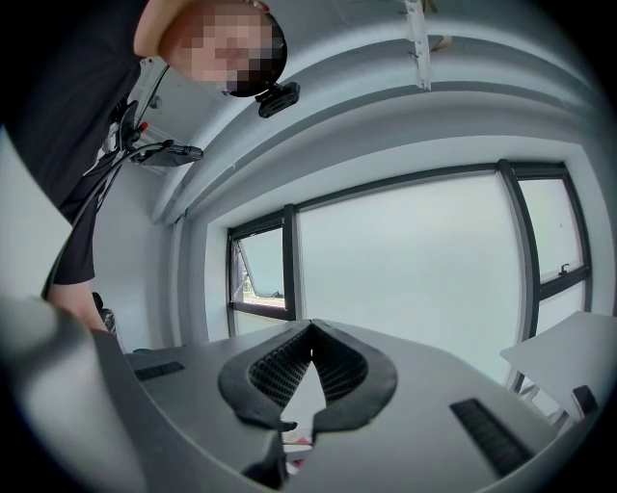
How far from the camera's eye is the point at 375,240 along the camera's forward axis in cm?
89.9

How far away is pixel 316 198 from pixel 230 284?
1.267m

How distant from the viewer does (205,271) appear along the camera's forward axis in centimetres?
127.8

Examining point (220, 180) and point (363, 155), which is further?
point (220, 180)

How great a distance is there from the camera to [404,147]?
0.558m

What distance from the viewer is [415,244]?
30.72 inches

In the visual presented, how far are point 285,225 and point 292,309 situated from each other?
25.33 inches

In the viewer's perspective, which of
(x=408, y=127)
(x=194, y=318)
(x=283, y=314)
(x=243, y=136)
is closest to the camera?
(x=408, y=127)

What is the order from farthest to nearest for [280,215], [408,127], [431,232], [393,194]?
[280,215], [393,194], [431,232], [408,127]

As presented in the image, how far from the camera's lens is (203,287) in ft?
4.119

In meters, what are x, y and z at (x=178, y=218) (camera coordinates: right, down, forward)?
(-1.706, -0.366, 1.505)

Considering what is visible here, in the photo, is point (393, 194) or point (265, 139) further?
point (393, 194)

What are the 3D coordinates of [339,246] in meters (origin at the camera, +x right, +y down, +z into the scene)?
(0.208, 0.006, 1.008)

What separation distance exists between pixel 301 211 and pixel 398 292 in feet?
3.006

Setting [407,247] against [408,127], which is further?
[407,247]

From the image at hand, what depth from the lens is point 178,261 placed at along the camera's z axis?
1456mm

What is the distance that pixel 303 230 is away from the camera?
3.822 feet

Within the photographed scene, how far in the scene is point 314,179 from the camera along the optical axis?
0.831 metres

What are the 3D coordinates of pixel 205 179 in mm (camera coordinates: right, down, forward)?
(-804, -515, 929)

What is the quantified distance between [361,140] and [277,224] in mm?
877

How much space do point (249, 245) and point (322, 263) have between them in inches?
35.64

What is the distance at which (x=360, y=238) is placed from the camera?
94.9 cm

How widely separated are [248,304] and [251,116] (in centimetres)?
142.8
